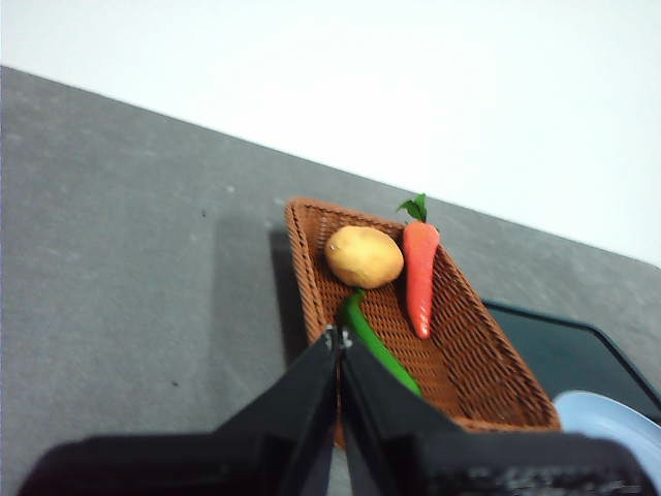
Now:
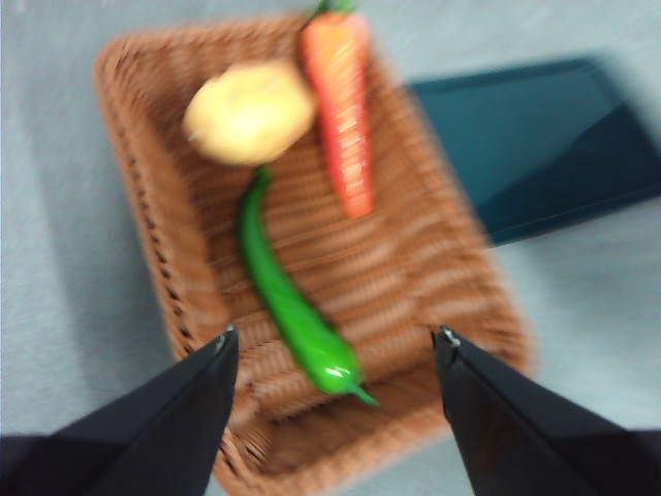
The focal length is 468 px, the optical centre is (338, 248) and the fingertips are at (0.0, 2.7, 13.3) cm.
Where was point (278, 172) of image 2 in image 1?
[370, 300]
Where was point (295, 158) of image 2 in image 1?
[381, 298]
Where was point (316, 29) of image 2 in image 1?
[414, 227]
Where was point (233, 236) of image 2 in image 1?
[337, 317]
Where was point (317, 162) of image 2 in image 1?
[397, 305]
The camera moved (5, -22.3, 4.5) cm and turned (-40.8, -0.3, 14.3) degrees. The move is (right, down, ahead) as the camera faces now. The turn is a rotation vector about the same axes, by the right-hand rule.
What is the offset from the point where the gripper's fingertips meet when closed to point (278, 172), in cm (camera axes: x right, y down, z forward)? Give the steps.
Same point in image 1: (370, 300)
Lens distortion: small
Corrected for the turn = (370, 300) rotated by (40.8, 0.3, -14.3) degrees = (345, -82)
Shift in y = -82 - 172 = -254 px
Pixels from centre = -82 - 248 = -330 px
Depth = (focal length · move down - pixels from centre · move ahead) / shift = (468 · (-22.3) - (-330) · 4.5) / (-254) = (-10436.4 - (-1485)) / (-254) = -8951.4 / (-254) = 35.2 cm
Right of the camera = (x - centre x) · depth / focal length = (278 - 338) · 35.2 / 468 = -4.5 cm
Down from the camera = (y - centre y) · depth / focal length = (172 - 248) · 35.2 / 468 = -5.7 cm
From the fingertips = (right, down, depth) - fingertips = (-4.5, -5.7, 35.2) - (0.0, 2.7, 13.3) = (-4.5, -8.4, 21.9) cm
Between the fingers? no
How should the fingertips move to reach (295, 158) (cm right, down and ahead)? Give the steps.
Same point in image 1: (381, 298)
Lens distortion: small
Corrected for the turn = (381, 298) rotated by (40.8, 0.3, -14.3) degrees = (357, -89)
Shift in y = -89 - 158 = -247 px
Pixels from centre = -89 - 248 = -337 px
Depth = (focal length · move down - pixels from centre · move ahead) / shift = (468 · (-22.3) - (-337) · 4.5) / (-247) = (-10436.4 - (-1516.5)) / (-247) = -8919.9 / (-247) = 36.1 cm
Right of the camera = (x - centre x) · depth / focal length = (295 - 338) · 36.1 / 468 = -3.3 cm
Down from the camera = (y - centre y) · depth / focal length = (158 - 248) · 36.1 / 468 = -6.9 cm
From the fingertips = (right, down, depth) - fingertips = (-3.3, -6.9, 36.1) - (0.0, 2.7, 13.3) = (-3.3, -9.6, 22.8) cm
Between the fingers? no
